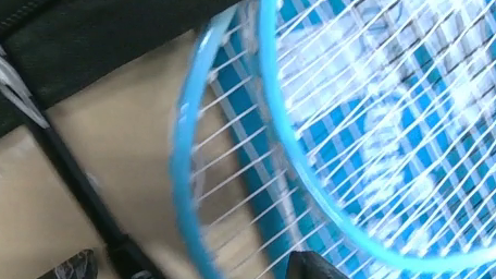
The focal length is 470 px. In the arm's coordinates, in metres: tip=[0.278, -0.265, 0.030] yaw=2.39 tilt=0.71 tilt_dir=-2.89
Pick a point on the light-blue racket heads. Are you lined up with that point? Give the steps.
Light-blue racket heads: pixel (411, 134)
Where the gripper would land, going straight down: (199, 258)
Gap right in the image ~ 0.092 m
Gap up in the image ~ 0.034 m
Image right, in the arm's axes = (cos(yaw), sin(yaw)) = (cos(2.39), sin(2.39)) = (-0.731, 0.683)
Image up, in the arm's axes = (-sin(yaw), cos(yaw)) = (-0.683, -0.731)
Move = gap right * image right + gap up * image up = 0.092 * (-0.731, 0.683) + 0.034 * (-0.683, -0.731) = (-0.090, 0.038) m
Goal = tip + move = (0.278, -0.265) + (-0.090, 0.038) = (0.188, -0.227) m
Distance to move = sqrt((-0.090)**2 + 0.038**2) = 0.098 m
Lined up (within 0.02 m)? 0.098 >= 0.02, so no
